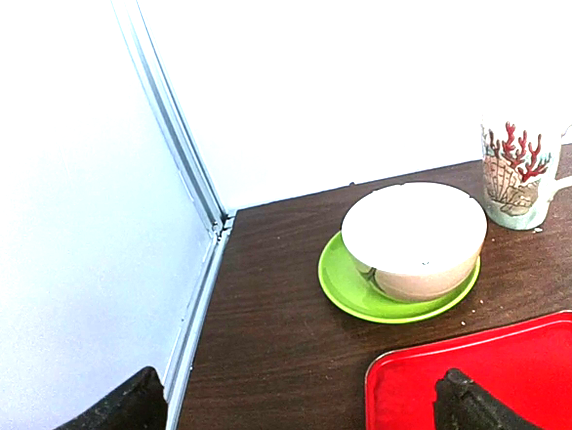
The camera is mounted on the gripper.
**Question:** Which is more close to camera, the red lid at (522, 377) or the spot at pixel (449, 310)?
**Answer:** The red lid at (522, 377)

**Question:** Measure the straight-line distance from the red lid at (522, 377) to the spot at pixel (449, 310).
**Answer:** Around 8.7 cm

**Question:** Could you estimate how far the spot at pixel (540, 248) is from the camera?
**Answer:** Around 25.6 cm

